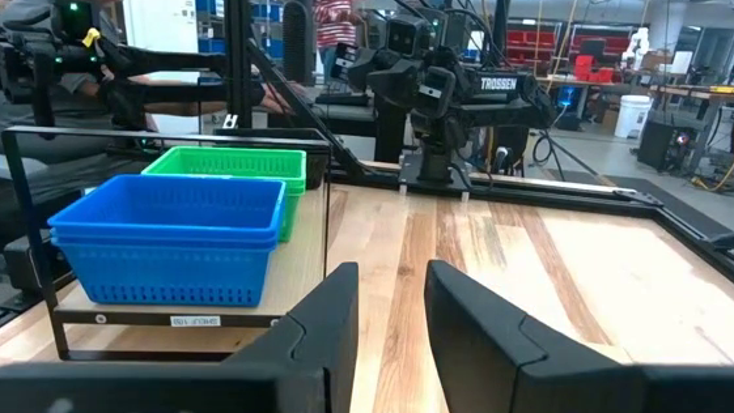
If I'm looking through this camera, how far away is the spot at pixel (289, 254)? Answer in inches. ~15.5 in
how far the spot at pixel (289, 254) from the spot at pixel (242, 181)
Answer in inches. ~3.2 in
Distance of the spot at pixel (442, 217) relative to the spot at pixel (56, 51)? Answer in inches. ~29.0 in
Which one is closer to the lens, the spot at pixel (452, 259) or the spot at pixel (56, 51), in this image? the spot at pixel (452, 259)
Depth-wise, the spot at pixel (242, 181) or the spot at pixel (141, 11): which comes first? the spot at pixel (242, 181)
